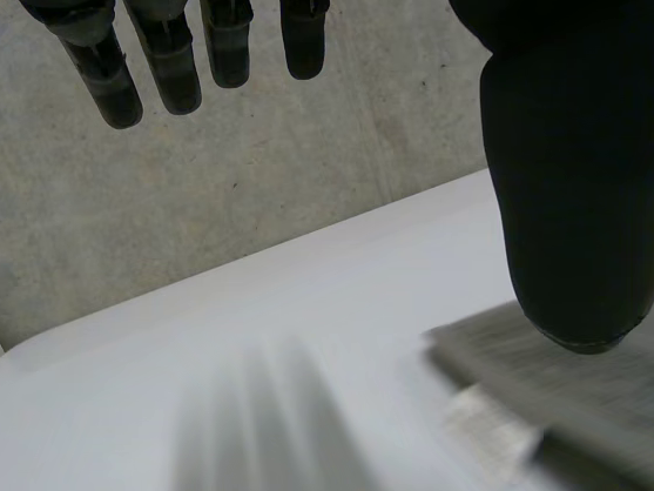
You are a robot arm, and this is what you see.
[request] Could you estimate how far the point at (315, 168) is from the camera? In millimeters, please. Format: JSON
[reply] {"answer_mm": 665}
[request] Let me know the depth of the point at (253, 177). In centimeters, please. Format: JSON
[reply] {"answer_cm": 64.6}
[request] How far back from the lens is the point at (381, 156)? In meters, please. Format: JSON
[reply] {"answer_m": 0.687}
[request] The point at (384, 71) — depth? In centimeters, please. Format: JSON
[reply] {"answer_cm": 66.2}
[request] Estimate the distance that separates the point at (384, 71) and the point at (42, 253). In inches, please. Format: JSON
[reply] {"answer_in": 20.9}
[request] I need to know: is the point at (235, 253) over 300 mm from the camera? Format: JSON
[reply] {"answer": true}
